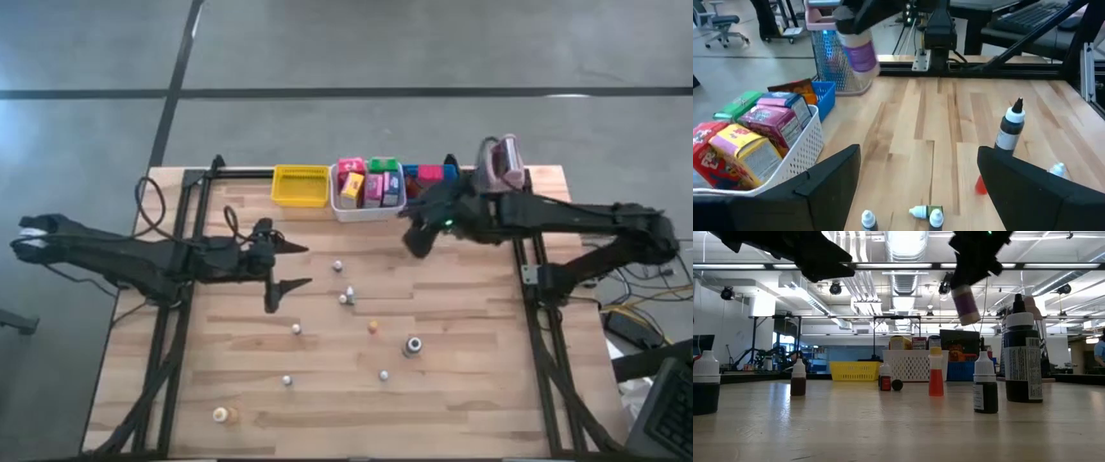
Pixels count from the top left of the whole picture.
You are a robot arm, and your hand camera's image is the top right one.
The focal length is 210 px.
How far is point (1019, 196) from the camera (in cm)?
7.5
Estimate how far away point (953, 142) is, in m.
0.424
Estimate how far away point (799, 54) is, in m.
3.243
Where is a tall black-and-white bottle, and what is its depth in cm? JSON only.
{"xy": [1009, 129], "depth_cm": 34.6}
